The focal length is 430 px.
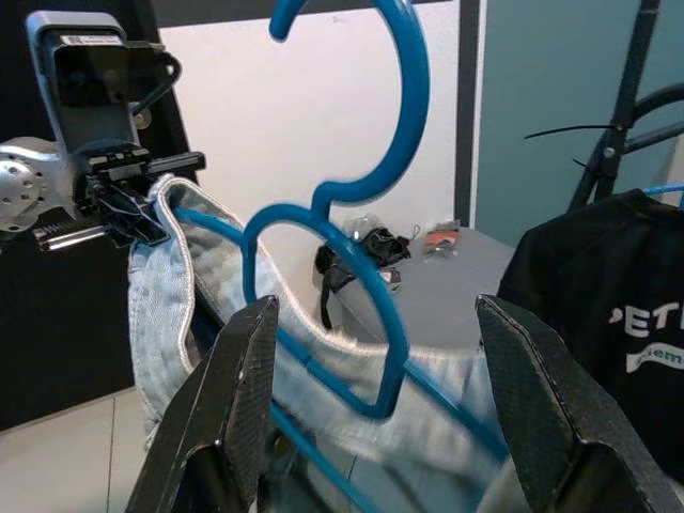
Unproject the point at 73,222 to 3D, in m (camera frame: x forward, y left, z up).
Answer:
(0.286, 0.178, 0.016)

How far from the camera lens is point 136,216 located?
0.851ft

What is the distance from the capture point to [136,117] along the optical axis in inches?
11.95

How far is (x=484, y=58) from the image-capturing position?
1.20 meters

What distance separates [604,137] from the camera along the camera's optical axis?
48.3 centimetres

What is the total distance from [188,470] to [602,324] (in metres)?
0.50

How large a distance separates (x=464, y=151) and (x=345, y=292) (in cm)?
54.8

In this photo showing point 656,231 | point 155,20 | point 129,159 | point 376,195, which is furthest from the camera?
point 155,20

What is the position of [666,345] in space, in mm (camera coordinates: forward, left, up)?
(447, -334, -102)

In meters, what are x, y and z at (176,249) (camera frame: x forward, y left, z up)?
(0.244, 0.094, -0.001)

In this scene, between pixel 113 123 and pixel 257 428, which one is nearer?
pixel 257 428

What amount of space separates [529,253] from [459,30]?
0.87 metres

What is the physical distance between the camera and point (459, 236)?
4.015 ft

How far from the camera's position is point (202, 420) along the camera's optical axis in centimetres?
7.0

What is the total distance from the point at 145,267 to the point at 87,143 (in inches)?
3.81

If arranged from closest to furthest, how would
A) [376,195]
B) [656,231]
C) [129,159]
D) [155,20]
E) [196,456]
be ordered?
[196,456] < [376,195] < [129,159] < [656,231] < [155,20]

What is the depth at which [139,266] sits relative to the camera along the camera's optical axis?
263mm

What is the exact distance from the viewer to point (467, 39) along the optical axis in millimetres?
1152

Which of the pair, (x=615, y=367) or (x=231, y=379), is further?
(x=615, y=367)

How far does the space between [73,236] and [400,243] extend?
0.94 meters

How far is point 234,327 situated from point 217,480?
0.03 meters

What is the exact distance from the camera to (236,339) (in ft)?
0.28

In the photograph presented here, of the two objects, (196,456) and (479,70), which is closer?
(196,456)
